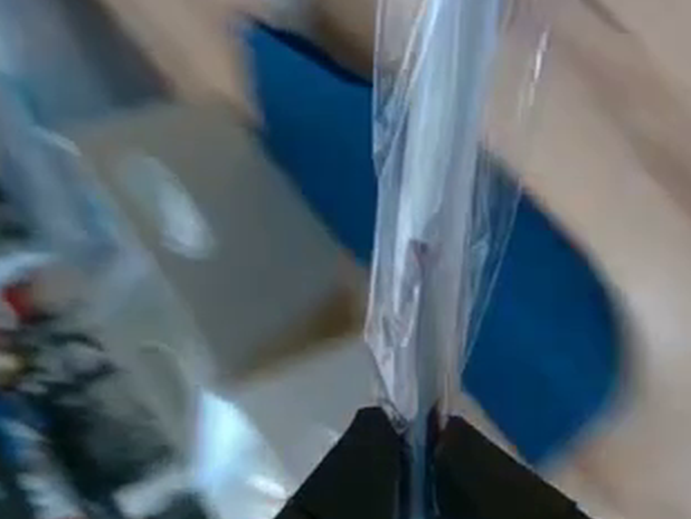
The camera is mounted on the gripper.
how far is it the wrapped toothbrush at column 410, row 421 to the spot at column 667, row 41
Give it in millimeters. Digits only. 113
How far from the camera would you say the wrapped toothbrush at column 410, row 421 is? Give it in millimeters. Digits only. 100
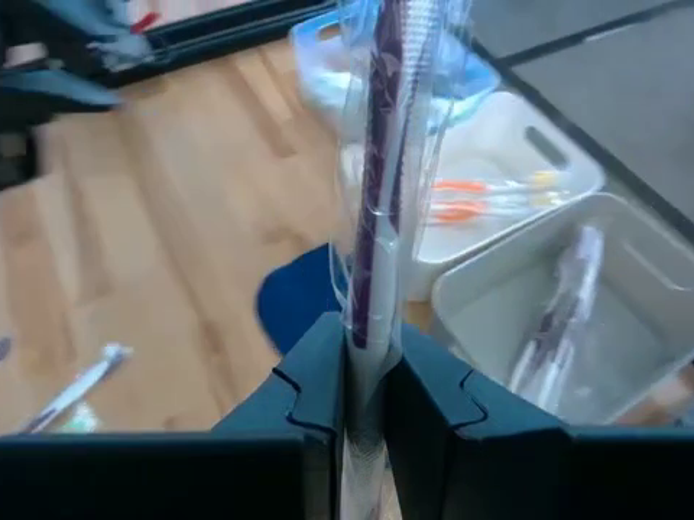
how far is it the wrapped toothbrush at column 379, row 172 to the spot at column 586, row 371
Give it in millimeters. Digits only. 374
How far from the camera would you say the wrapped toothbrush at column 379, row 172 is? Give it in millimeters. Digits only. 87
